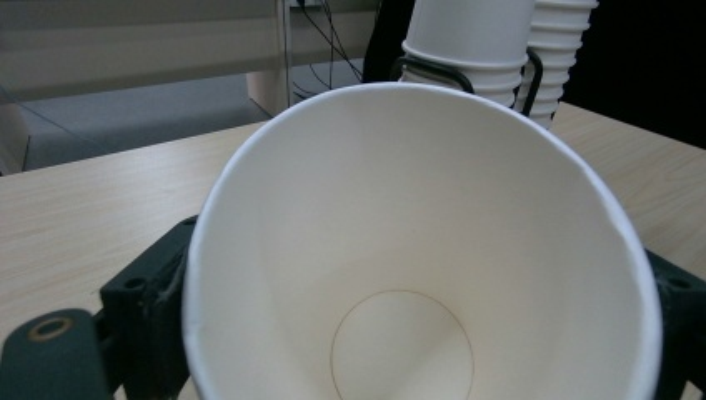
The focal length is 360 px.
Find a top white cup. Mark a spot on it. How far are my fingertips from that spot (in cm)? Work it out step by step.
Where the fingertips would meet: pixel (383, 224), depth: about 11.4 cm
Top white cup: pixel (468, 32), depth: about 22.3 cm
Ahead = object depth - fingertip depth = 22.3 - 11.4 = 10.9 cm
Right of the fingertips: about 6.2 cm
Down from the fingertips: about -11.2 cm
Distance = sqrt(ahead^2 + right^2 + down^2) = sqrt(10.9^2 + 6.2^2 + (-11.2)^2) = 16.8 cm
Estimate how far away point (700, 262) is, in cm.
28.3
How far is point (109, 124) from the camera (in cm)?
189.5
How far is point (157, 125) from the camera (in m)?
1.911
